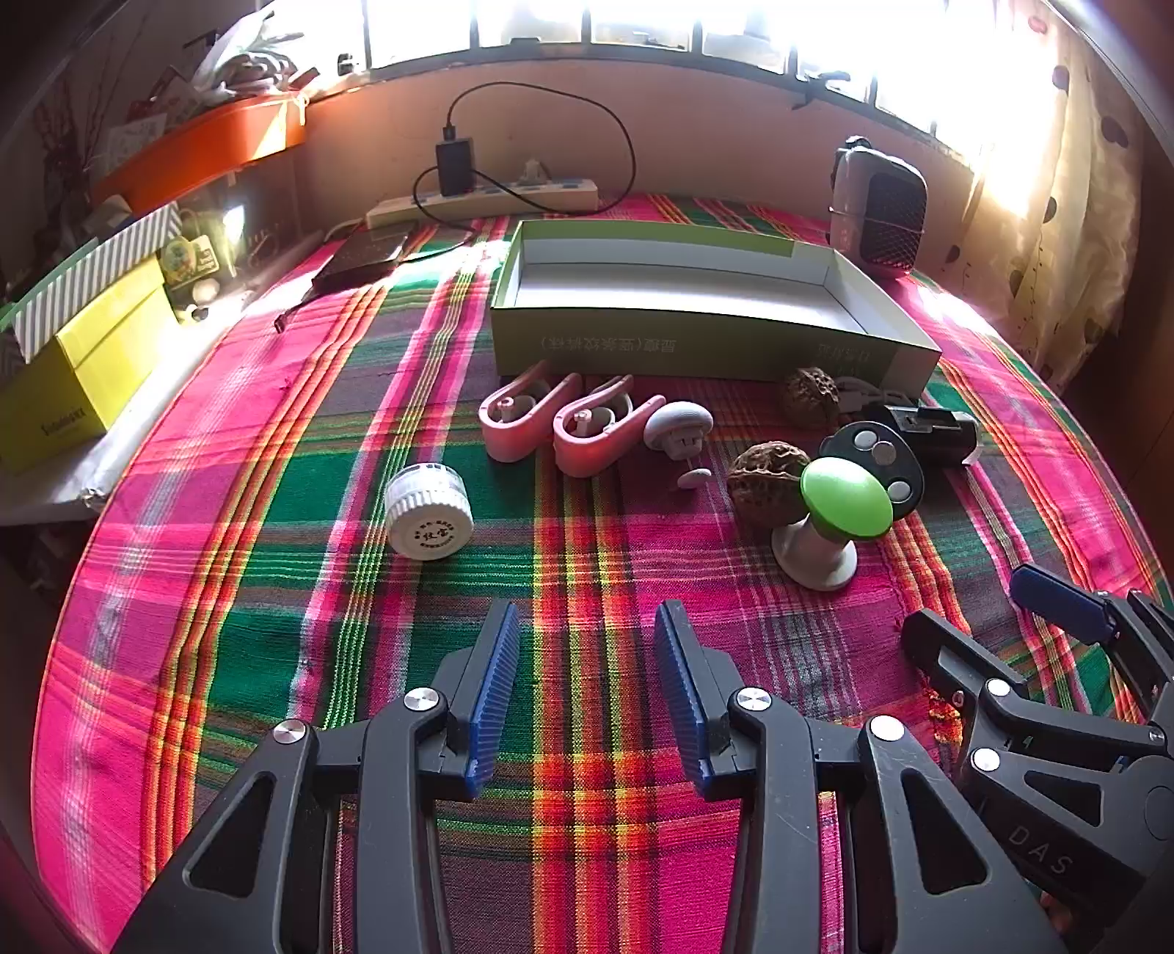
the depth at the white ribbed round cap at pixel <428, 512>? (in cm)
Its depth is about 12.3 cm.
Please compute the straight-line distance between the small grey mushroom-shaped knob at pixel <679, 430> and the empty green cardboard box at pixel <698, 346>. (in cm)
I'd say 6.0 cm.
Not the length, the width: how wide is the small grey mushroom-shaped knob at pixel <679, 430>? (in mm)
Best guess: 21 mm.
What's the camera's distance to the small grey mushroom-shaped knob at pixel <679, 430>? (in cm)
I'd estimate 15.4 cm.
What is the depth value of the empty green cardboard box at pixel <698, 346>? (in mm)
190 mm from the camera.
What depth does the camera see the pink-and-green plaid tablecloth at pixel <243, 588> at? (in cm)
I'd say 12.8 cm.
